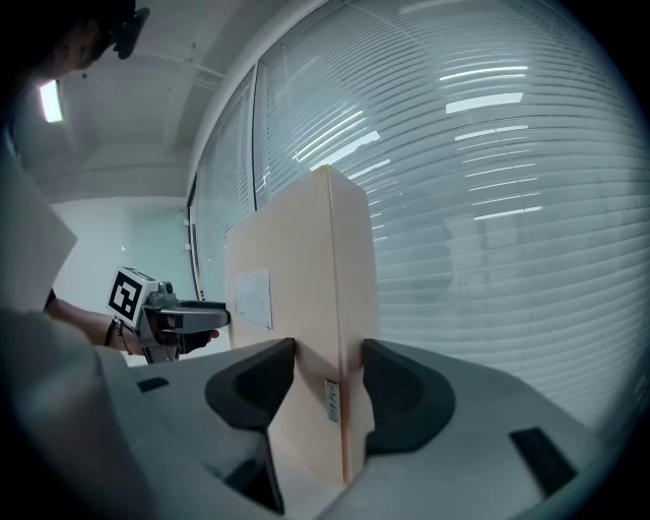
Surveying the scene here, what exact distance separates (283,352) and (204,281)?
1.35m

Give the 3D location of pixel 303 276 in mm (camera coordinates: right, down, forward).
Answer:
(-15, 11, 100)

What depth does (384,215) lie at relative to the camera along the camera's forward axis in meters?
0.22

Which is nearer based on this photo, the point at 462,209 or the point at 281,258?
the point at 281,258

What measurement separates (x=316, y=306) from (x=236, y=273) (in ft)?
0.34

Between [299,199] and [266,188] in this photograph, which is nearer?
[299,199]

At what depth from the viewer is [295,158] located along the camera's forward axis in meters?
0.33

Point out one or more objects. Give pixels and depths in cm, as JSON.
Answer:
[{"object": "small sticker", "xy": [332, 399], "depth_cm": 8.3}]

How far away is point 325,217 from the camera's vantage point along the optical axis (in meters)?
0.09

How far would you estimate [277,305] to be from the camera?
0.11 meters

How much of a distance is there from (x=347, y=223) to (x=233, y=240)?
13.0cm

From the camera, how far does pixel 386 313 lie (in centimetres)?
23.3

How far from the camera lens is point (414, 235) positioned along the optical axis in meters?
0.20

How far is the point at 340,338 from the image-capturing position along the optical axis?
0.08 meters

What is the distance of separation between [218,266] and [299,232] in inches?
33.82

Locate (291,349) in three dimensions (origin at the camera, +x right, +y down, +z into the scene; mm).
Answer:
(-23, 61, 93)

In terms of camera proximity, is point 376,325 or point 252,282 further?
point 252,282

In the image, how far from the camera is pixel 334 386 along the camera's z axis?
3.23 inches
